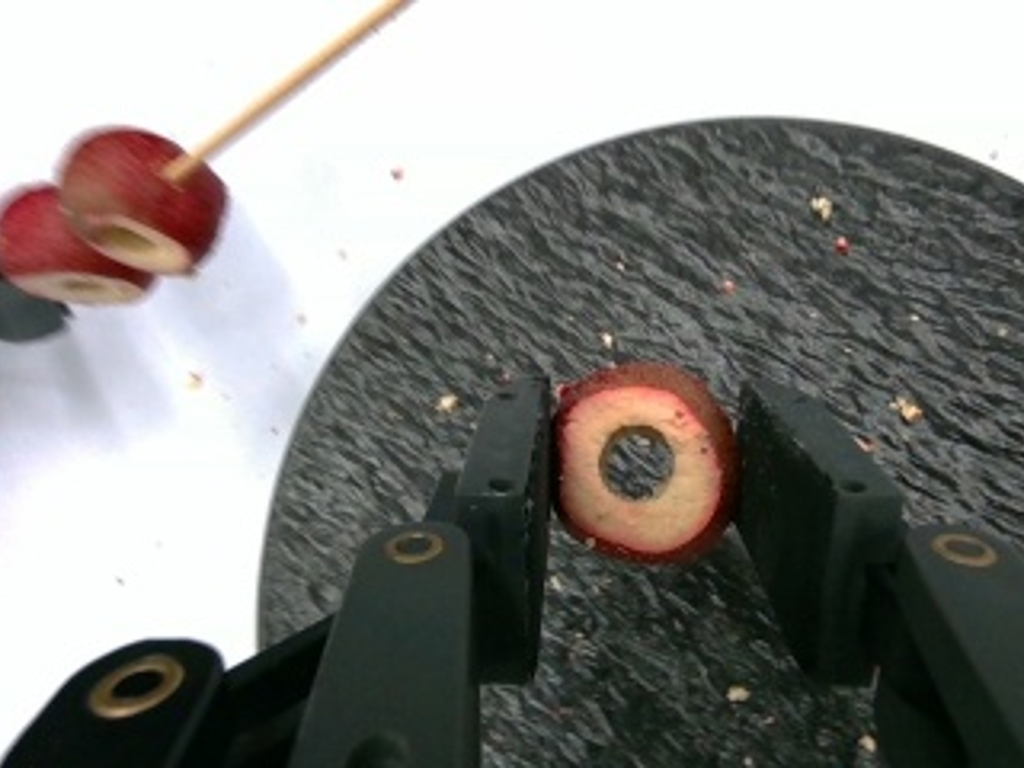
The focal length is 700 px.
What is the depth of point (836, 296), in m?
0.162
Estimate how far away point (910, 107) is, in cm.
18.8
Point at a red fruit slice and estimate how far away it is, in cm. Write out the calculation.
Pixel: (644, 398)
Opposite edges: (646, 363), (646, 561)
Size in pixels = 561 - 363 = 198 px
Actual size: about 2.4 cm
Distance from the camera = focal length * actual size / size in pixels = 700 * 2.4 / 198 = 8.5 cm
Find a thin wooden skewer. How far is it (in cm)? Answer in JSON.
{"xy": [184, 168], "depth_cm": 13.3}
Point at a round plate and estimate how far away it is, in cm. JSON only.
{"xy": [648, 254], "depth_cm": 17.6}
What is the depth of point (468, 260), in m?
0.183
